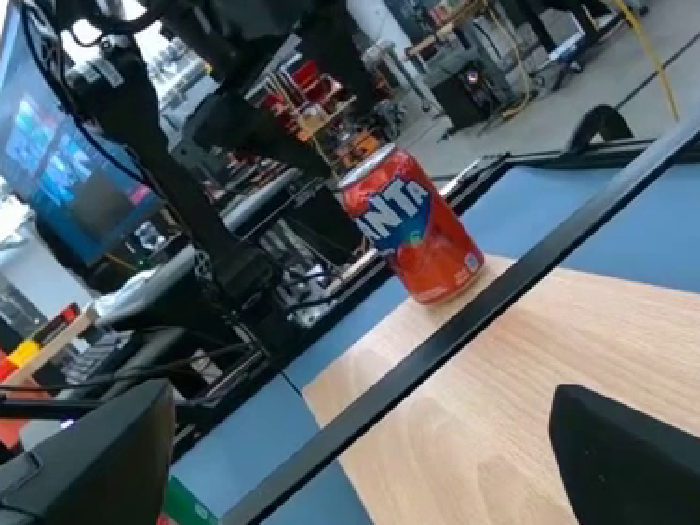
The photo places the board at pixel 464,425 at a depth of 30.7 cm.
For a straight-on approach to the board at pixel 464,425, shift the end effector 6.1 cm to the right and 10.9 cm down.
